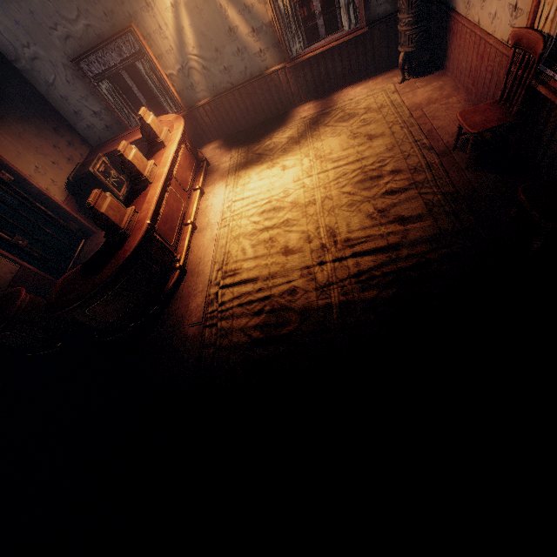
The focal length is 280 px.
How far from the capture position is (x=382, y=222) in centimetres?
361

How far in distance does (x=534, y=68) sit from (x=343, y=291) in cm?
288

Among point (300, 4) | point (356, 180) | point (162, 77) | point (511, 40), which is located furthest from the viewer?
point (300, 4)

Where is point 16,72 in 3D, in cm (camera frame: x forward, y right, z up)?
(566, -532, 418)

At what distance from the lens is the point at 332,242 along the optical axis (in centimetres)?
373

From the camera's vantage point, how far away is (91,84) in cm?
586

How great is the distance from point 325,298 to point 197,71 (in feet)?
18.5

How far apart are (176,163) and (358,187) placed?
333cm

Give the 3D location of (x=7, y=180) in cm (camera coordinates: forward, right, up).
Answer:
(503, -490, 177)

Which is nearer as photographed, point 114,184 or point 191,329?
point 191,329

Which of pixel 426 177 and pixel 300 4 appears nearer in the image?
pixel 426 177

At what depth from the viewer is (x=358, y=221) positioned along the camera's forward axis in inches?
148

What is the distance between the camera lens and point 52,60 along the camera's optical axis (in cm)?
558

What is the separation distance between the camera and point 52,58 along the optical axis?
5.56m

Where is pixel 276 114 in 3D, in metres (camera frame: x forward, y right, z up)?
(6.44, -0.05, 3.79)

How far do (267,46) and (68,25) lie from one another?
12.1 feet

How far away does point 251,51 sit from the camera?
552 cm

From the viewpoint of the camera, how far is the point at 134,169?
4418 mm

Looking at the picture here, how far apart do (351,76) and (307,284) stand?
5043mm

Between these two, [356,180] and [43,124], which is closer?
[356,180]

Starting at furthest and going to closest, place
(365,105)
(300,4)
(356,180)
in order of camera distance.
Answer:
(300,4) → (365,105) → (356,180)

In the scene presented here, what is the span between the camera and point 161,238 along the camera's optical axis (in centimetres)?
429

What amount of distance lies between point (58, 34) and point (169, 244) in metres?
4.81
